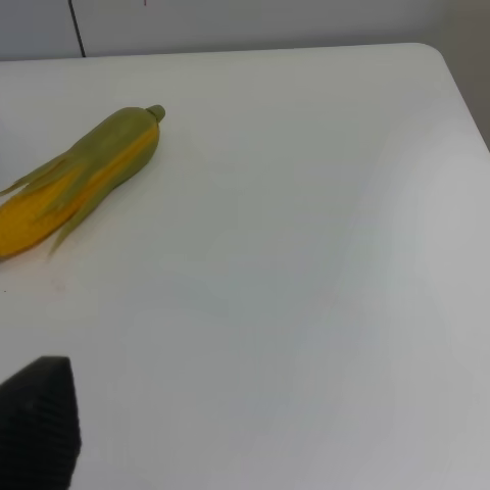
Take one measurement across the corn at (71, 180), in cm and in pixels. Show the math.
Real size ≈ 5.0 cm
Edges: (56, 158), (91, 210)
Size in pixels = sqrt((91 - 56)^2 + (210 - 158)^2) = 63 px
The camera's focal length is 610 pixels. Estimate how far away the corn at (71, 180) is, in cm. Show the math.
Distance = focal length * real size / size in pixels = 610 * 5.0 / 63 = 48.4 cm
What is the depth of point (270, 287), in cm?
46.7
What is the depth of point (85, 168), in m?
0.494
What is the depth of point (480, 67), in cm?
76.2
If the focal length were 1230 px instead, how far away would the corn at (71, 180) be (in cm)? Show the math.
Distance = focal length * real size / size in pixels = 1230 * 5.0 / 63 = 97.6 cm
